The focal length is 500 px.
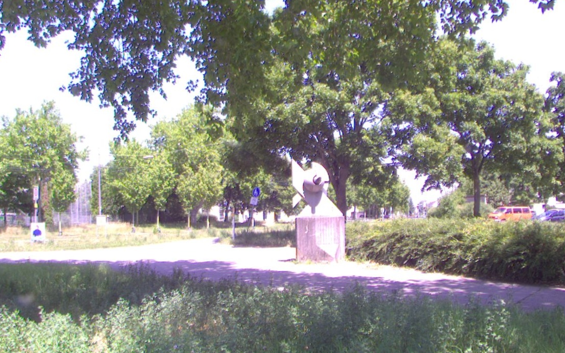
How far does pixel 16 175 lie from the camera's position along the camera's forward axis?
60814 millimetres

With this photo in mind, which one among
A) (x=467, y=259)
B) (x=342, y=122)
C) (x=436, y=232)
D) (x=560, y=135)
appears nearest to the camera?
(x=467, y=259)

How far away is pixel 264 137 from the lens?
23838 millimetres

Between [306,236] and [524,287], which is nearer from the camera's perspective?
[524,287]

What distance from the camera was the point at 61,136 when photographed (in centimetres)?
5405

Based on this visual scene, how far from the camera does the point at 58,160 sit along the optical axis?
53.0 meters

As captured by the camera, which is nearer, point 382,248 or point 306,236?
point 382,248

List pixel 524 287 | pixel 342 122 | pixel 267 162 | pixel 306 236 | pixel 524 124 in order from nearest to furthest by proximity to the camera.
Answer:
pixel 524 287, pixel 306 236, pixel 267 162, pixel 342 122, pixel 524 124

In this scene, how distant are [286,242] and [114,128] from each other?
13.0 meters

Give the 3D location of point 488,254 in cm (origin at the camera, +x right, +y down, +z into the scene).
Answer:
(458, 167, 1113)

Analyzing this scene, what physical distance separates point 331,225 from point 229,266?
11.5ft

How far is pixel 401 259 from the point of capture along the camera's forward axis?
557 inches

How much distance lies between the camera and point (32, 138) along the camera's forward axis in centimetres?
5401

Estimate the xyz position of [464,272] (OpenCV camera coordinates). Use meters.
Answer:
(4.39, 2.22, 12.06)

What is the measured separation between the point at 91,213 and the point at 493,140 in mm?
60549

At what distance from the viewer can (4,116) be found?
54.6m

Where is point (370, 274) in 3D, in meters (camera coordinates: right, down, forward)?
(2.25, 2.41, 12.73)

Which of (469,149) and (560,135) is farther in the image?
(560,135)

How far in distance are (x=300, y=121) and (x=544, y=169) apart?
18725 mm

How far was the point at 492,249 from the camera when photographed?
37.0 feet

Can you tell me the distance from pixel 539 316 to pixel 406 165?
1756 cm

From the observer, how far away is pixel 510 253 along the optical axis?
10710mm

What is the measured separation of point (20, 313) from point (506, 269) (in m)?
9.32
